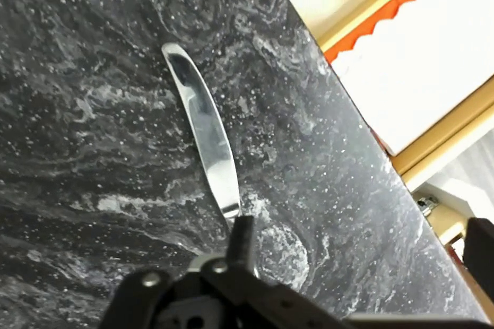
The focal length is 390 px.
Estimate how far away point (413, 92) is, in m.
0.42
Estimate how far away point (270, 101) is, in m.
0.26
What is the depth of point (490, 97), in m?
0.41
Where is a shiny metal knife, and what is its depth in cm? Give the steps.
Pixel: (214, 147)
Edges: (194, 137), (223, 126)
Size in pixels = sqrt((223 - 194)^2 + (137 - 126)^2) = 31 px
True size: about 2.0 cm
Distance from the camera = focal length * true size / size in pixels = 390 * 2.0 / 31 = 25.2 cm
